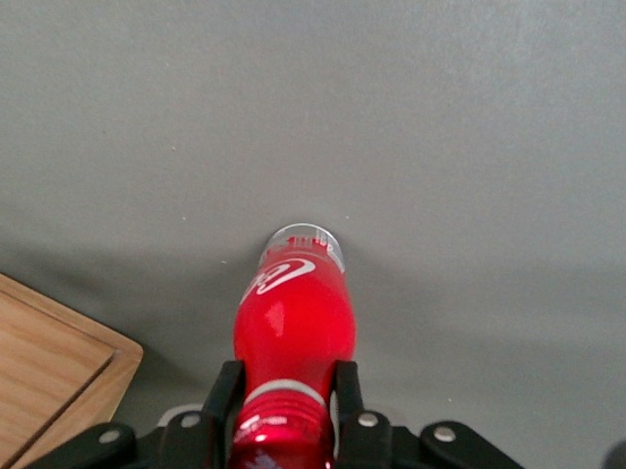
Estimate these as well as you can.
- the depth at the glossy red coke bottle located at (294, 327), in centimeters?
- 16 cm
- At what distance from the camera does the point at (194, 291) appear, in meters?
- 0.30 m
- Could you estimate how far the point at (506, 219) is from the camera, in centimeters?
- 29 cm
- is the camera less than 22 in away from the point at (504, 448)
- Yes
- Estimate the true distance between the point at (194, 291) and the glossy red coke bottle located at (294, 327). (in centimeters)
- 16 cm
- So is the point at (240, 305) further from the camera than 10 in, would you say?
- No
